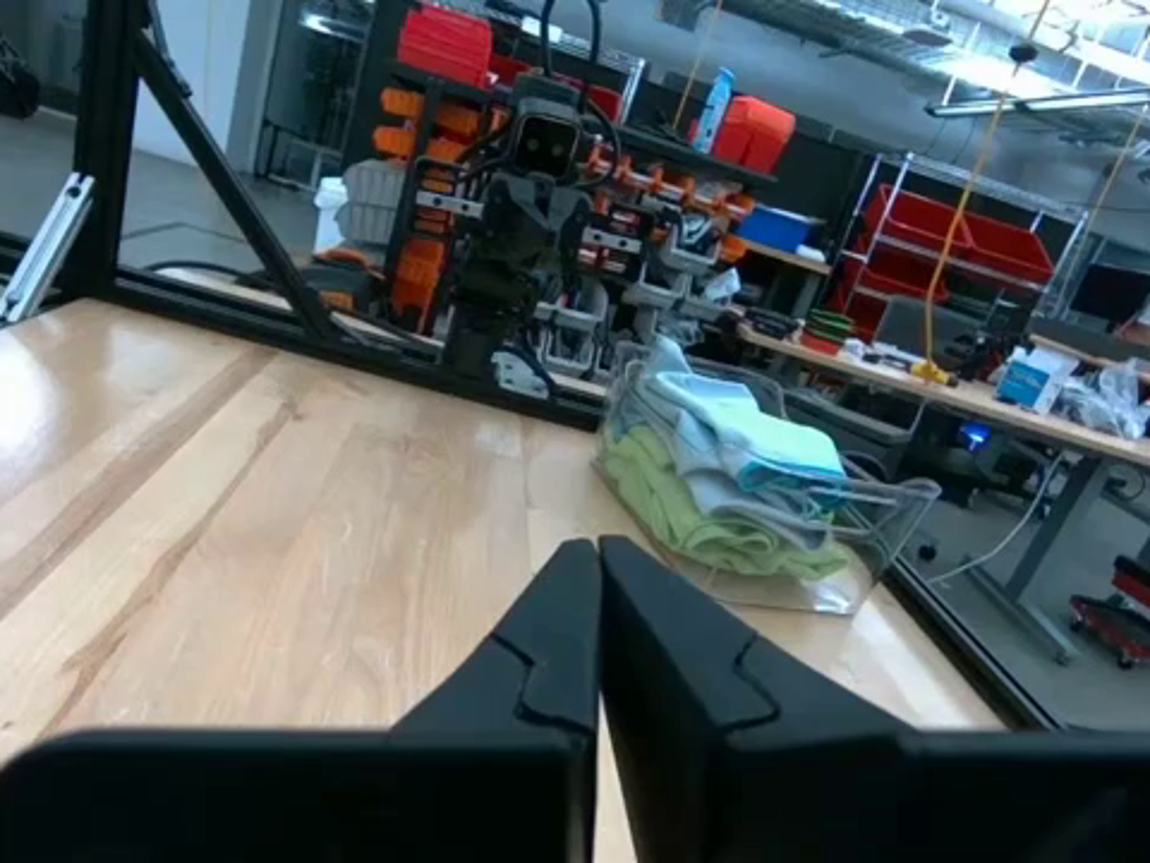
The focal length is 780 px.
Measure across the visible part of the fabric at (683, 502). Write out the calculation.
Real span ~ 19.8 cm
Edge pixels: (601, 451), (806, 579)
Span in the image = sqrt((806 - 601)**2 + (579 - 451)**2) = 242 px
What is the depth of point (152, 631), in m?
0.340
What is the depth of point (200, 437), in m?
0.523
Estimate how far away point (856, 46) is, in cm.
471.5
